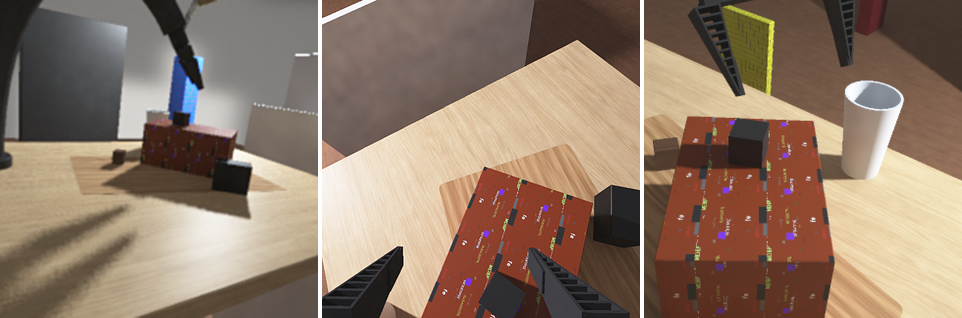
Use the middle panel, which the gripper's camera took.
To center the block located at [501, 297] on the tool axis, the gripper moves 0.035m right and 0.060m down.
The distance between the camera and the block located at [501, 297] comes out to 0.207m.
